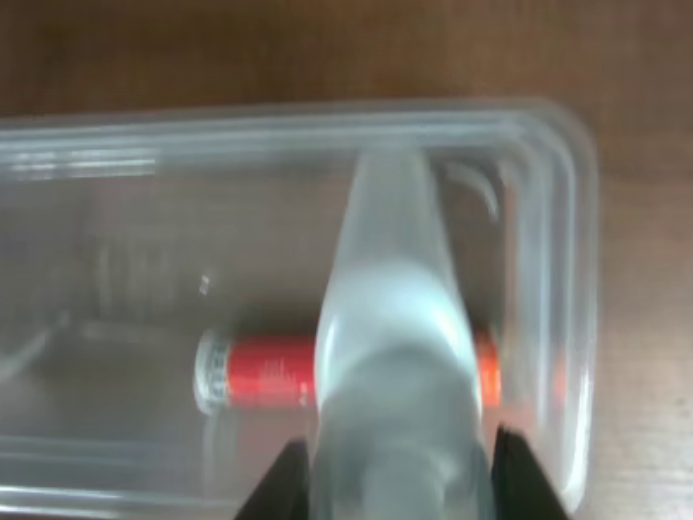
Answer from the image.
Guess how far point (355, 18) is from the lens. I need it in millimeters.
About 257 mm.

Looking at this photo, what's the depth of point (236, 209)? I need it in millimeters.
About 280 mm.

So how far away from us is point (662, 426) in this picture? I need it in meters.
About 0.26 m.

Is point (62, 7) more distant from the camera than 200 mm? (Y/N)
Y.

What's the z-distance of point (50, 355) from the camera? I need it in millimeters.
About 311 mm.

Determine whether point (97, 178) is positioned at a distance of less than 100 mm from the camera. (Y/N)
N.

